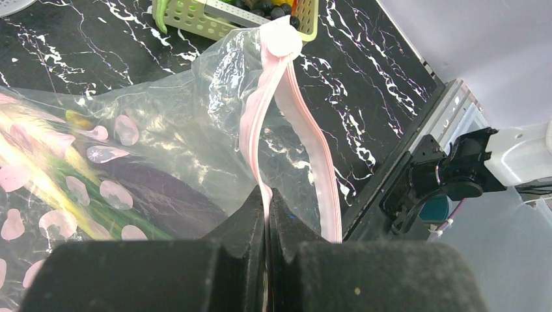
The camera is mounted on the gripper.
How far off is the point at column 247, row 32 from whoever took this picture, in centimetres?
About 14.0 centimetres from the camera.
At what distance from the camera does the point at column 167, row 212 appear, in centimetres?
That's 29.3 centimetres.
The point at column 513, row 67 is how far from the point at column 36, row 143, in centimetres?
Roughly 77.9 centimetres.
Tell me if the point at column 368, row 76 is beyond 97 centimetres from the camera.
nope
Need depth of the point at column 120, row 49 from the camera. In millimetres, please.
Close to 342 millimetres.
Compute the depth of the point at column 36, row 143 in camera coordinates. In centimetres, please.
28.5 centimetres, roughly.
